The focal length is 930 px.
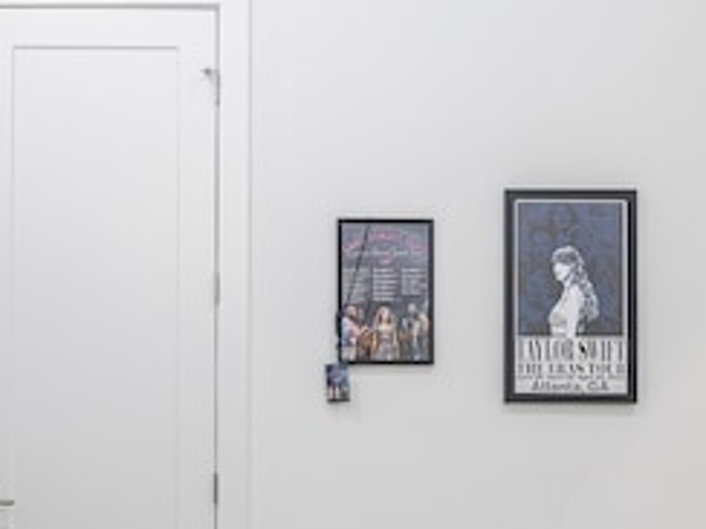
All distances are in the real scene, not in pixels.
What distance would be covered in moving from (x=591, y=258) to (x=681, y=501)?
0.76 meters

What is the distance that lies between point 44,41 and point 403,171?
112cm

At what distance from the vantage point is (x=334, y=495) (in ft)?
8.63

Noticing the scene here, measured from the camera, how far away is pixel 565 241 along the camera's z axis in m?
2.78

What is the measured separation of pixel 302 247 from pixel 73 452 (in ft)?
2.96

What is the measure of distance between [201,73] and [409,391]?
1112 millimetres

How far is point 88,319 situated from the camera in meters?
2.67

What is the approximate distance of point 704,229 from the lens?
283 centimetres

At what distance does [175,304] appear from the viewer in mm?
2694

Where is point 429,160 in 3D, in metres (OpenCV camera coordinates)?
(0.22, -0.29, 2.80)

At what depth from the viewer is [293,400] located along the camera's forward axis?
2.67 metres

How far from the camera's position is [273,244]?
274 centimetres

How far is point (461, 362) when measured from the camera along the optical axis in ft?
8.95

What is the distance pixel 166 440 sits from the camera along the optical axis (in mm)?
2632

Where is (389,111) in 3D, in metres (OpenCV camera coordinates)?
(0.10, -0.43, 2.81)

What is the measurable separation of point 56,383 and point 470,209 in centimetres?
132

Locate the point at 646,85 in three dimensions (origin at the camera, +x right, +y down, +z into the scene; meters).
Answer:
(0.85, -0.50, 2.88)

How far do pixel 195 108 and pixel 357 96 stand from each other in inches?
18.7
